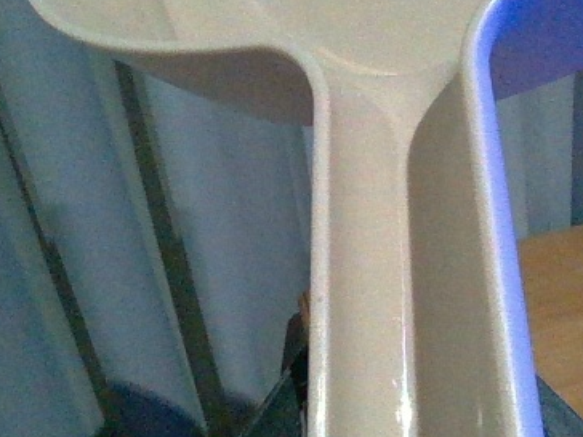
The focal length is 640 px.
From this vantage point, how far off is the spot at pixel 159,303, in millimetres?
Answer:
810 millimetres.
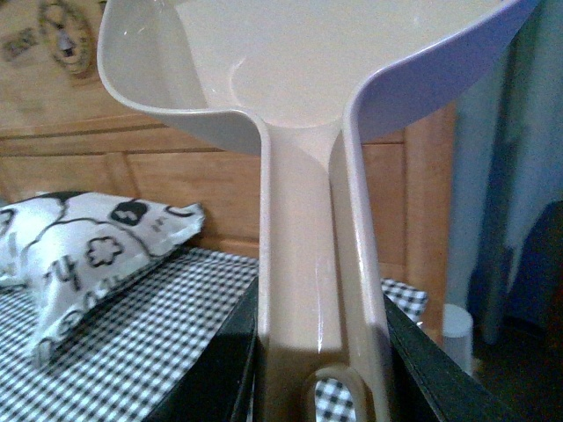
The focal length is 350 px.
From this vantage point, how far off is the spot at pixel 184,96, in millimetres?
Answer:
220 millimetres.
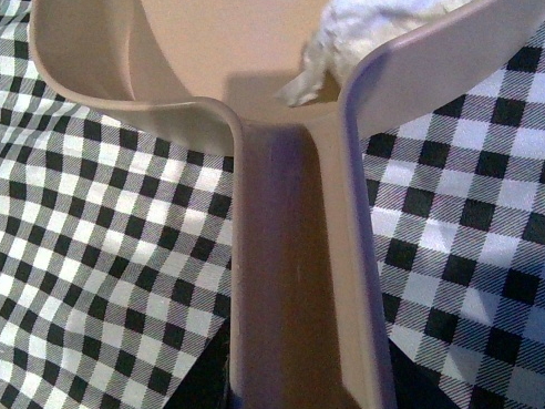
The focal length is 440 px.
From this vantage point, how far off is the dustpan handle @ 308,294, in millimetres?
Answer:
95 millimetres.
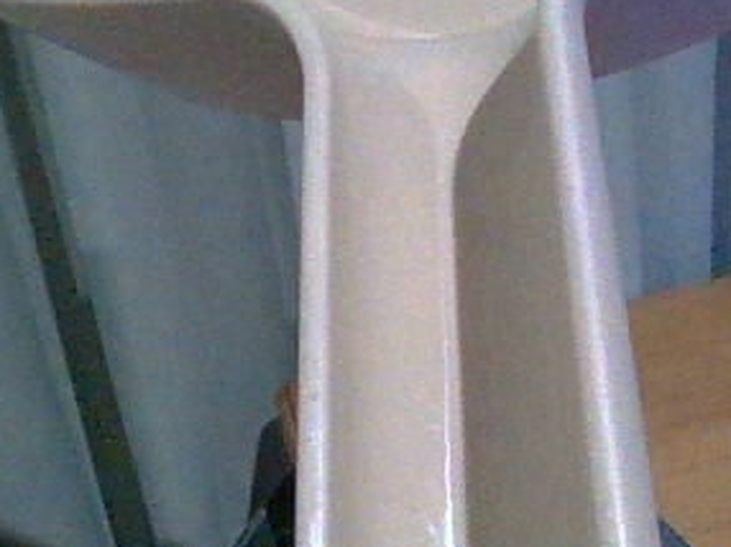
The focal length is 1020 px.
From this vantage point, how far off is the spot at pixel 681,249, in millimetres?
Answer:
895 millimetres.
